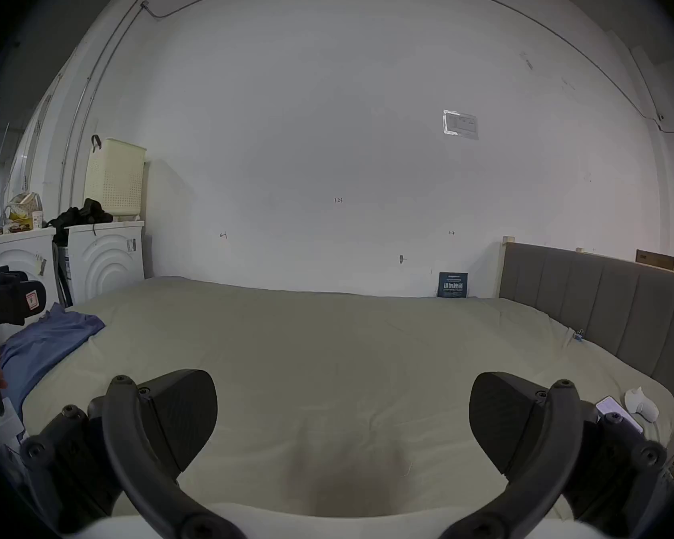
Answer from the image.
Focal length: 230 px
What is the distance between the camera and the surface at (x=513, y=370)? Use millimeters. 409 millimeters
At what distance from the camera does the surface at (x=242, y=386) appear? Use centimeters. 39.5 centimeters
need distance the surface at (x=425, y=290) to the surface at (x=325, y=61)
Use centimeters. 144.1 centimeters
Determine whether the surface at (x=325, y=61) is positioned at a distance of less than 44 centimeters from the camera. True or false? false
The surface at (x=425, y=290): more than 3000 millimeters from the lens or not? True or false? false
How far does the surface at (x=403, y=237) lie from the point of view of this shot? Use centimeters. 110.8 centimeters
